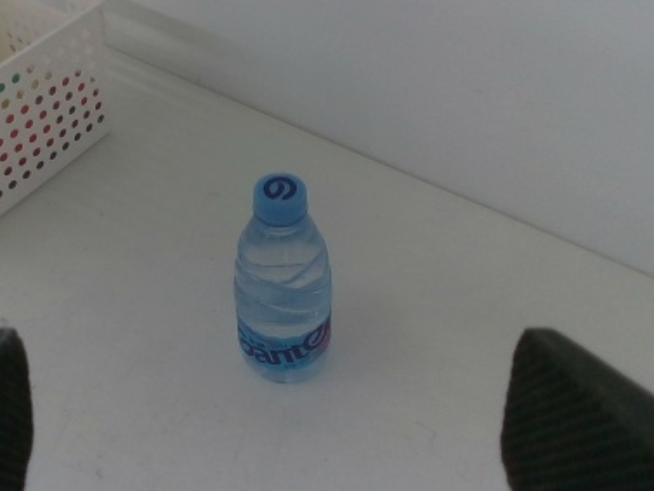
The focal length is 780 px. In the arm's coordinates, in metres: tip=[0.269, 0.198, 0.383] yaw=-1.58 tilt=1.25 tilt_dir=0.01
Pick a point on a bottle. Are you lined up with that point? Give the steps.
Bottle: pixel (281, 283)
Going straight down, the gripper lands: below the image
Offset right in the image ≈ 0.014 m
Offset up in the image ≈ 0.256 m
Image right, in the arm's axes = (cos(yaw), sin(yaw)) = (cos(-1.58), sin(-1.58)) = (-0.009, -1.000)
Image up, in the arm's axes = (-sin(yaw), cos(yaw)) = (1.000, -0.009)
Move = offset right × image right + offset up × image up = 0.014 × (-0.009, -1.000) + 0.256 × (1.000, -0.009) = (0.256, -0.016) m
Goal = tip + move = (0.269, 0.198) + (0.256, -0.016) = (0.525, 0.182) m
Length of the move = √(0.256² + (-0.016)²) = 0.256 m
Lined up (within 0.02 m)? 0.256 ≥ 0.02, so no
